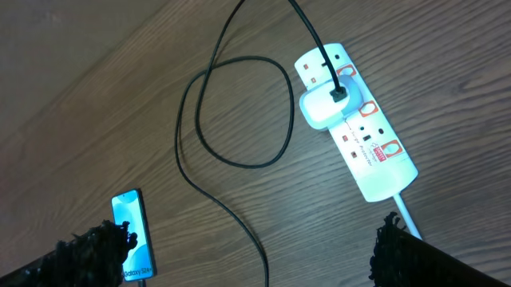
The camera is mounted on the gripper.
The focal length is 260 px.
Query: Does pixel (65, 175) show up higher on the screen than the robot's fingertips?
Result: Yes.
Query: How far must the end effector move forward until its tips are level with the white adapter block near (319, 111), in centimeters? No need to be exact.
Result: 22 centimeters.
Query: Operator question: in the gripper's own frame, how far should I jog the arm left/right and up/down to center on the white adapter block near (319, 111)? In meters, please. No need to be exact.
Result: Right by 0.08 meters, then down by 0.02 meters.
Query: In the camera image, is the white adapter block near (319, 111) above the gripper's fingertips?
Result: Yes.
